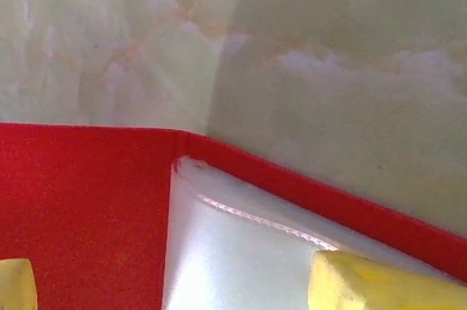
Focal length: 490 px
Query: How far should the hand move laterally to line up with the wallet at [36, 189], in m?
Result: 0.035 meters left.
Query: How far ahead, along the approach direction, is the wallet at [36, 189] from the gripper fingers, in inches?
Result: Approx. 1.3 inches.
